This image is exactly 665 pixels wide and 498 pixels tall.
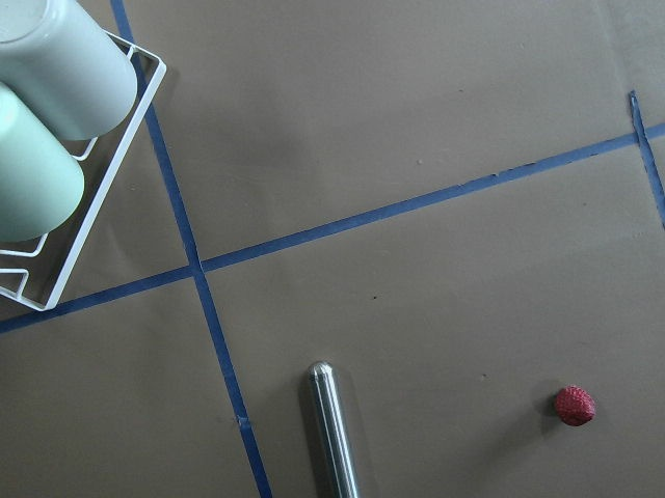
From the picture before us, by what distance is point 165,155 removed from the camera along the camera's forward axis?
15.88 inches

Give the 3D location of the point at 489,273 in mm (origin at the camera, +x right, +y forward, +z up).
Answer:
(134, 413, -18)

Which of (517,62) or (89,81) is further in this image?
(517,62)

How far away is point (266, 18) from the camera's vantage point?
0.408 meters

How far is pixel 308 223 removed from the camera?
40.7 centimetres

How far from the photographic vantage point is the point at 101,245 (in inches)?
15.77

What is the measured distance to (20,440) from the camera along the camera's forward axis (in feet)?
1.298

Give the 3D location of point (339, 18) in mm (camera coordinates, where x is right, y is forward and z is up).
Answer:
(5, 410, 199)

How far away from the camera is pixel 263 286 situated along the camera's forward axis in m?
0.405

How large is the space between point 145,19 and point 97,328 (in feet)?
0.858

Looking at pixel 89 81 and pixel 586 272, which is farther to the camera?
pixel 586 272

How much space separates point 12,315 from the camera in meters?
0.396

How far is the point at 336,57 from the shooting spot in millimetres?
410

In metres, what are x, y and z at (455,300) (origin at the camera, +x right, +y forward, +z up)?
(0.104, 0.411, -0.041)

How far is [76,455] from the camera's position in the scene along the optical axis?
397 mm

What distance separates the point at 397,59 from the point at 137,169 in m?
0.238

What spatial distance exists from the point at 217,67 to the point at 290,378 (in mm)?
268

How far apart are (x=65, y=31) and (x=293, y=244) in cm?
21.7

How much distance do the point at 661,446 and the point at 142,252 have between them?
474 mm

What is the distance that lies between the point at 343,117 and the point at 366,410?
248 millimetres

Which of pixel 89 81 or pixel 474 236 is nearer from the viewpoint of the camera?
pixel 89 81
